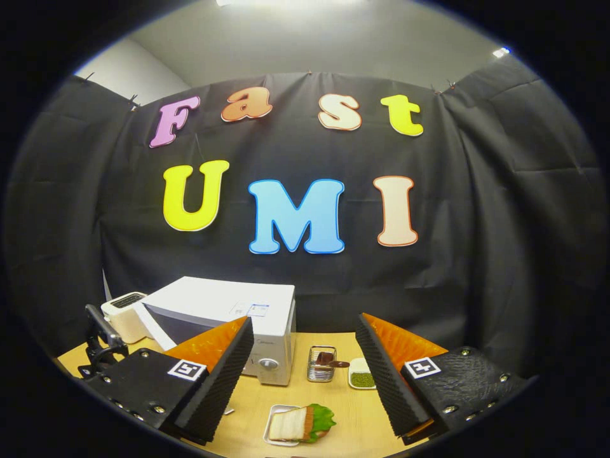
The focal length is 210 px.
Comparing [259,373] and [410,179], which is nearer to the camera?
[259,373]

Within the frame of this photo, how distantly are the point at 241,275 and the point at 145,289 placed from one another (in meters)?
0.489

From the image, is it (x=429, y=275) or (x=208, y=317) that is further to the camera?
(x=429, y=275)

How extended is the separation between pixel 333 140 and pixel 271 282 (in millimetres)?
641

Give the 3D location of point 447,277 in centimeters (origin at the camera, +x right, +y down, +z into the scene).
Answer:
(60.3, 22.4, 68.0)

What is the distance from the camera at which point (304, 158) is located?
696 mm

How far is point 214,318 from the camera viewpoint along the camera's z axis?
359 mm

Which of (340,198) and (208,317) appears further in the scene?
(340,198)

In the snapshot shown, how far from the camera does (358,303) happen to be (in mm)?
697

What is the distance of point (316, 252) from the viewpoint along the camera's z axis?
2.291ft

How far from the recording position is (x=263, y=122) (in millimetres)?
690

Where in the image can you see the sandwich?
(301, 422)

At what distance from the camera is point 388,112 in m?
0.719

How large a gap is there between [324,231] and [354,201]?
0.161 meters

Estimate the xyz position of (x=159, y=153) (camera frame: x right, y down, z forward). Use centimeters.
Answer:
(-63.8, -38.4, 66.8)

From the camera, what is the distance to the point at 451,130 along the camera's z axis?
681mm

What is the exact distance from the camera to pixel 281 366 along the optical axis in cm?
34.6

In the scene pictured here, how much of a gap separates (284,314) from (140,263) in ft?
2.357
